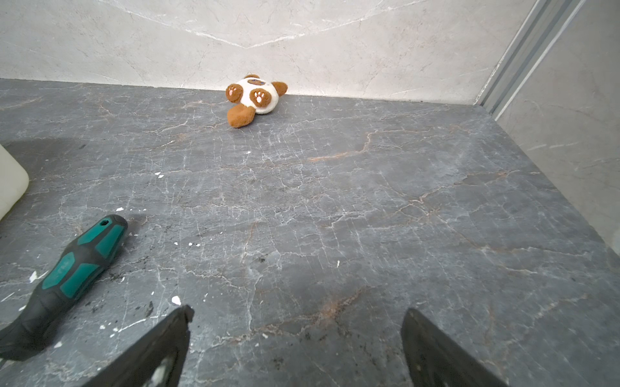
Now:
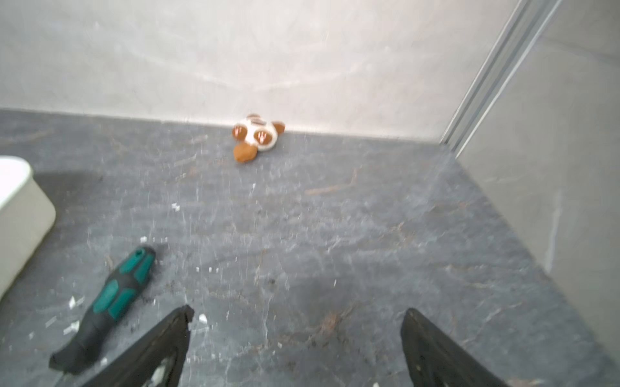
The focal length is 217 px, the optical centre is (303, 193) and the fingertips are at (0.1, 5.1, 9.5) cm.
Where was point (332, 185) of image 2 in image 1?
[340, 151]
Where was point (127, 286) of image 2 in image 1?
[86, 260]
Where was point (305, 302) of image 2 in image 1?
[300, 285]
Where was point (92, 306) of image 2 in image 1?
[42, 281]
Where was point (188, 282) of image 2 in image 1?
[163, 258]
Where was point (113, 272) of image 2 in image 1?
[71, 244]
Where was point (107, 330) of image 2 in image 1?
[64, 311]
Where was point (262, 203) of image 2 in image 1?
[256, 172]
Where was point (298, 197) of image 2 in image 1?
[299, 165]
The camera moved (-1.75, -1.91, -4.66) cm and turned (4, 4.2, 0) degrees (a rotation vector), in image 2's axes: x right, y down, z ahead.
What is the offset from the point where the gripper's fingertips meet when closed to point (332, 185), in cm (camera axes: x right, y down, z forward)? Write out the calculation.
In image 1: (340, 151)
Lens distortion: small, but non-square pixels can throw off triangulation
Depth: about 34.3 cm
Right of the camera = (x - centre x) * depth / focal length = (332 - 303) * 34.3 / 217 = 4.6 cm
Down from the camera = (y - centre y) * depth / focal length = (185 - 193) * 34.3 / 217 = -1.3 cm
From the fingertips = (right, down, depth) - fingertips = (4.6, -1.3, 34.3) - (0.1, 5.1, 9.5) = (4.5, -6.4, 24.8) cm
Between the fingers? no
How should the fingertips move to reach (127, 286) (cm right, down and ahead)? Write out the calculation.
In image 1: (86, 260)
Lens distortion: small
Without the rotation = (86, 260) rotated by (-4, -4.2, 0) degrees = (45, 283)
Disparity in x = 45 - 127 = -82 px
Pixels from centre = 45 - 303 = -258 px
Depth = (focal length * move right - pixels from centre * move ahead) / disparity = (217 * (-1.75) - (-258) * (-4.66)) / (-82) = (-379.75 - 1202.28) / (-82) = -1582.03 / (-82) = 19.3 cm
Right of the camera: about -15.6 cm
Down from the camera: about 7.7 cm
From the fingertips = (right, down, depth) - fingertips = (-15.6, 7.7, 19.3) - (0.1, 5.1, 9.5) = (-15.7, 2.6, 9.8) cm
Between the fingers? no
